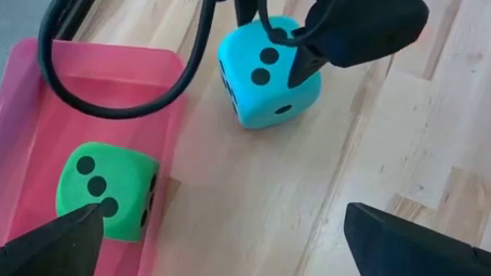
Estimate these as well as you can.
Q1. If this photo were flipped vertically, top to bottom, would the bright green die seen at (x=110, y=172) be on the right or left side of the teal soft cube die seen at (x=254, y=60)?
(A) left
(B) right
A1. A

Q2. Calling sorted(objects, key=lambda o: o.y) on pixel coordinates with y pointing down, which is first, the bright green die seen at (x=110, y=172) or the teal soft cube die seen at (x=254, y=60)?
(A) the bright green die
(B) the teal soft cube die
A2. B

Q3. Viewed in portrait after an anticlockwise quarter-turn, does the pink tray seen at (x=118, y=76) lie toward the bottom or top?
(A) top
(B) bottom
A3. B

